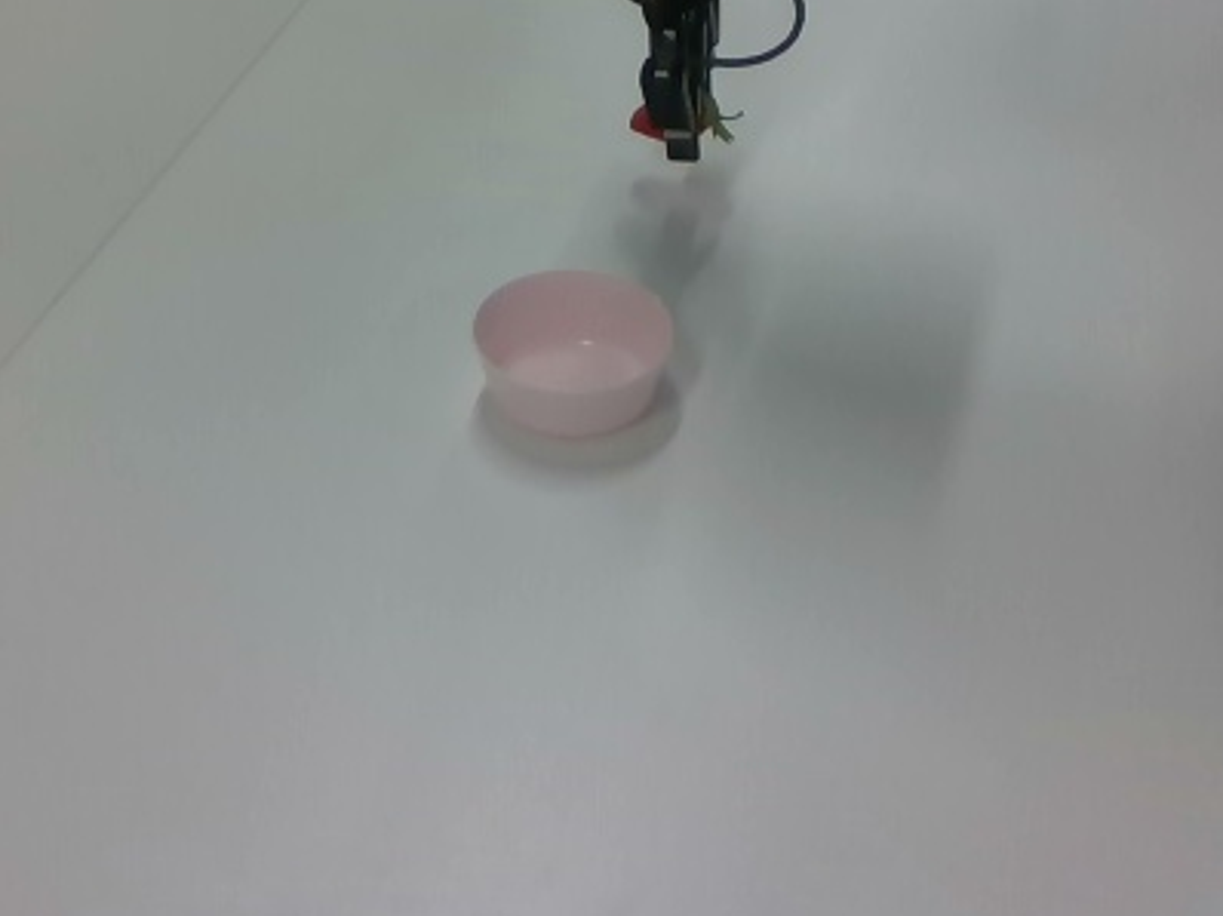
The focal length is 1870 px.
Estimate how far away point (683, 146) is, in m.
1.23
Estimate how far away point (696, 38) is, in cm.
118.4
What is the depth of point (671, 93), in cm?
116.4
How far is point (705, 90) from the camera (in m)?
1.26
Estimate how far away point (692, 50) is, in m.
1.19
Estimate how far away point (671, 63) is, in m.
1.16
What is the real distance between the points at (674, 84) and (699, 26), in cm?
5.1
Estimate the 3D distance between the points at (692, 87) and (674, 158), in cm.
5.7
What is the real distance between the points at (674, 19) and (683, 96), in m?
0.05
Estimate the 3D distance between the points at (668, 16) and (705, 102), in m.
0.12
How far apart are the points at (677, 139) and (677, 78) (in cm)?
7.9
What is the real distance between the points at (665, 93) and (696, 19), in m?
0.06
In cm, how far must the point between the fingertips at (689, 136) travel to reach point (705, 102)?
2.6
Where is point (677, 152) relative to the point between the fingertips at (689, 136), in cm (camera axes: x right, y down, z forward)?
-1.3, 1.2, -2.9
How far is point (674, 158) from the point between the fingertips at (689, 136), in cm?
3.5
